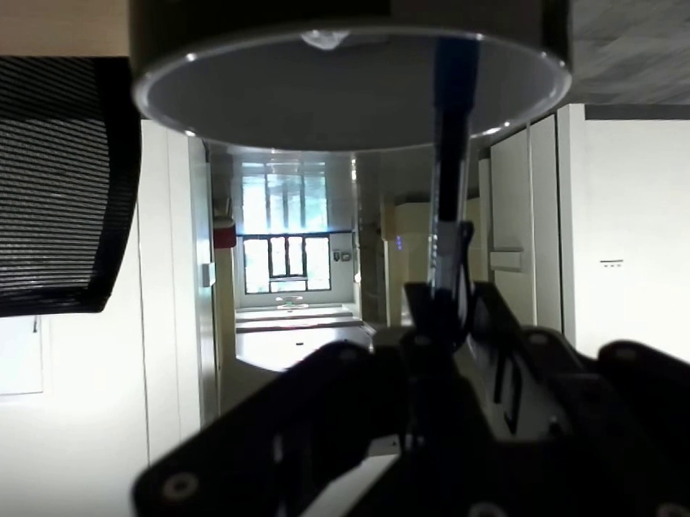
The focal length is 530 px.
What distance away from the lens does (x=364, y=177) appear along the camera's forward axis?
4643mm

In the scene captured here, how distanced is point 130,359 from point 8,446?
0.68m

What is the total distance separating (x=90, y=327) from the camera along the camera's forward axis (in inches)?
106.57

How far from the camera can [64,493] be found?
264.3 cm

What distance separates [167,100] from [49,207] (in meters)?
0.55

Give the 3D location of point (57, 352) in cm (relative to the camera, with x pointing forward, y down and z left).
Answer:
(266.6, 47.5, 144.3)

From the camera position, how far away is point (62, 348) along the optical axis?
267.2 cm

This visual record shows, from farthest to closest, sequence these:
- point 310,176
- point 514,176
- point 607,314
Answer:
1. point 310,176
2. point 514,176
3. point 607,314

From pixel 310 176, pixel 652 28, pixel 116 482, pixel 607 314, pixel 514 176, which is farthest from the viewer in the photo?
pixel 310 176

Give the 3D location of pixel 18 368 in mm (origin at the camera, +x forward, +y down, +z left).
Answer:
(2625, 545, 1611)

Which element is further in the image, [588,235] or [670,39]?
[588,235]

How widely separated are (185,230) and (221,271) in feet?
5.49

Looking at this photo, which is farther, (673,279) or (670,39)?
(673,279)

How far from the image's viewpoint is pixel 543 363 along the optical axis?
0.12 meters

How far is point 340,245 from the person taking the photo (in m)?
5.09

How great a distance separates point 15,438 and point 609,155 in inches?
142.72

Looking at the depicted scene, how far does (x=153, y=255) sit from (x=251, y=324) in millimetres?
2123

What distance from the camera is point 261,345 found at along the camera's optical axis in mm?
4818

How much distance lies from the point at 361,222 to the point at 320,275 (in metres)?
0.63

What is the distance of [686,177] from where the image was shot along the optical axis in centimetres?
325.8

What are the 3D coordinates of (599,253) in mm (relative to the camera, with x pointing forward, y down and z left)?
(3173, -28, -1536)

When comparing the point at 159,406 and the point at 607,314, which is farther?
the point at 607,314

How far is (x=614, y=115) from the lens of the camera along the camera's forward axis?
3240 millimetres
